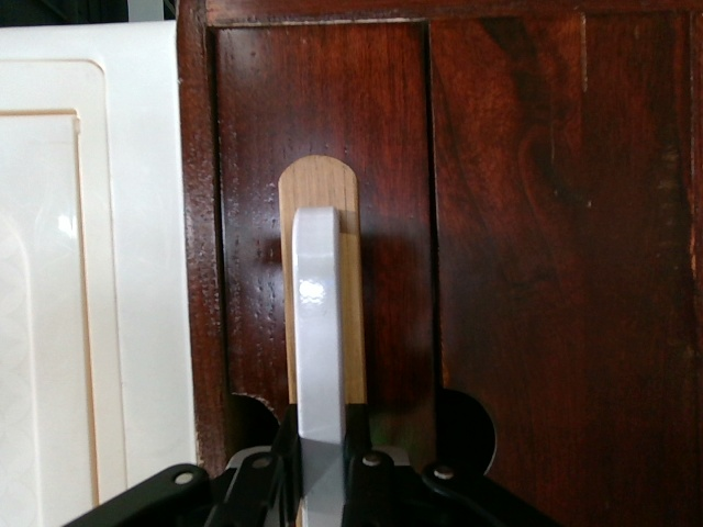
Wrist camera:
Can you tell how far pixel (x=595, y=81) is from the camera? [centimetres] 15.5 cm
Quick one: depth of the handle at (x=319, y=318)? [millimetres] 129 mm
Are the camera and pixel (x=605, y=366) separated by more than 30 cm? no
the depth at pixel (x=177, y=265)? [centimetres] 16.1 cm
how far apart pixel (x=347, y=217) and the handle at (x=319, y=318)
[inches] 1.7 in
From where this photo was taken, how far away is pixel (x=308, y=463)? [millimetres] 129 mm
